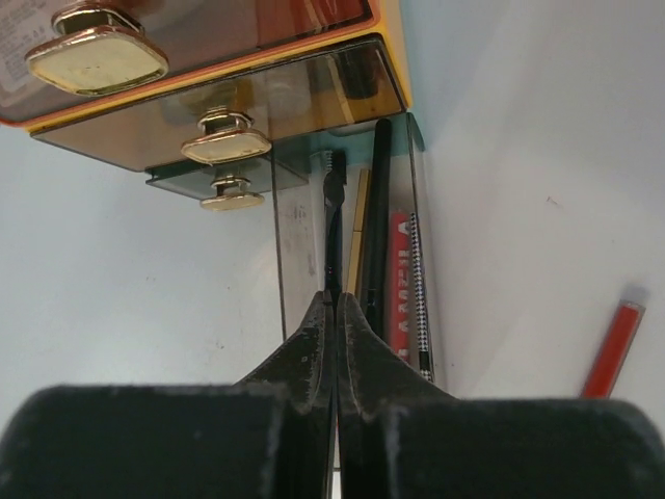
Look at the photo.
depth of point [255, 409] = 3.3cm
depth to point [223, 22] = 13.9cm
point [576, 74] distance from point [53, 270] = 41.0cm
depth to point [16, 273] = 38.6cm
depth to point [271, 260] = 31.1cm
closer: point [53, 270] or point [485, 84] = Point [485, 84]
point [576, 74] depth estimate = 25.9cm
